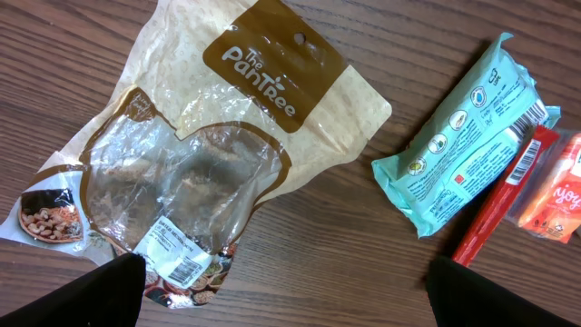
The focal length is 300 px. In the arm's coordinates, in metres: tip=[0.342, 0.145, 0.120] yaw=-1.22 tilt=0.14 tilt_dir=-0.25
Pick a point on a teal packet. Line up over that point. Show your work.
Teal packet: pixel (463, 149)
Where the gripper would land: (276, 167)
Error right in the image ≈ 0.124 m
Error up in the image ≈ 0.011 m
Image right, in the arm's axes = (cos(yaw), sin(yaw)) = (cos(-1.22), sin(-1.22)) = (0.344, -0.939)
Image up, in the arm's axes = (-sin(yaw), cos(yaw)) = (0.939, 0.344)
Move = error right × image right + error up × image up = 0.124 × (0.344, -0.939) + 0.011 × (0.939, 0.344) = (0.053, -0.113) m
New position = tip + move = (0.342, 0.145) + (0.053, -0.113) = (0.395, 0.032) m
Length of the move = √(0.053² + (-0.113)²) = 0.125 m
Already lined up (within 0.02 m)? 0.125 ≥ 0.02, so no
